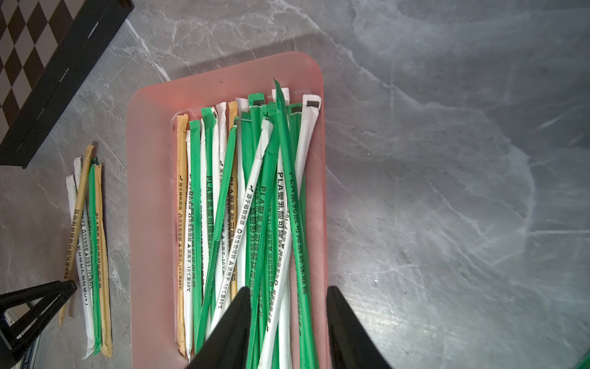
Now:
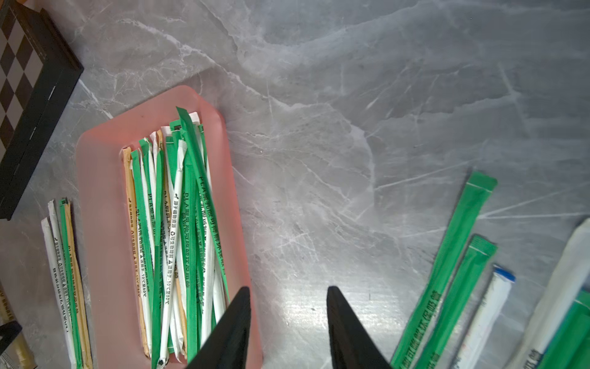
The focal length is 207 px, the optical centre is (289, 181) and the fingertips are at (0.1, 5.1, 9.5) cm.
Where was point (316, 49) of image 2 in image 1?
[478, 35]
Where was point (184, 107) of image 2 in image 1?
[278, 80]
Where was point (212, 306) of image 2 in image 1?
[277, 324]
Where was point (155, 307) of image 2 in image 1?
[202, 307]
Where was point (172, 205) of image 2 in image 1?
[242, 197]
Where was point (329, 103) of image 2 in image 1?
[483, 111]
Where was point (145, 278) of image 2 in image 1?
[191, 271]
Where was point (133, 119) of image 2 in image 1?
[206, 83]
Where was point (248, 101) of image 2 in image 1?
[360, 87]
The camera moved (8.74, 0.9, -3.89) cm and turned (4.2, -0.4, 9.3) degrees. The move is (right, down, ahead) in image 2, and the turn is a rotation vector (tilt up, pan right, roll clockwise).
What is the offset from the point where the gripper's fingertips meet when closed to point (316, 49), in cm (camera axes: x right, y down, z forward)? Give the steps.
In image 1: (478, 35)
Lens distortion: small
Corrected for the turn = (478, 35) rotated by (-4.2, 0.4, -9.3) degrees = (447, 29)
Disparity in x = 447 - 316 = 131 px
Pixels from centre = 447 - 289 = 158 px
Depth = (focal length * move right - pixels from centre * move ahead) / disparity = (207 * 8.74 - 158 * (-3.89)) / 131 = (1809.18 - (-614.62)) / 131 = 2423.8 / 131 = 18.5 cm
Right of the camera: about 2.5 cm
Down from the camera: about -11.0 cm
From the fingertips = (right, down, depth) - fingertips = (2.5, -11.0, 18.5) - (0.1, 5.1, 9.5) = (2.4, -16.1, 9.0) cm
Between the fingers? no
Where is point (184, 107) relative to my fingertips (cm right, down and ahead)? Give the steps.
In image 1: (278, 80)
Lens distortion: small
Corrected for the turn = (278, 80) rotated by (-4.2, 0.4, -9.3) degrees = (265, 101)
Disparity in x = 265 - 184 = 81 px
Pixels from centre = 265 - 289 = -24 px
Depth = (focal length * move right - pixels from centre * move ahead) / disparity = (207 * 8.74 - (-24) * (-3.89)) / 81 = (1809.18 - 93.36) / 81 = 1715.82 / 81 = 21.2 cm
Right of the camera: about -10.8 cm
Down from the camera: about -7.1 cm
From the fingertips = (right, down, depth) - fingertips = (-10.8, -7.1, 21.2) - (0.1, 5.1, 9.5) = (-10.9, -12.2, 11.7) cm
Between the fingers? no
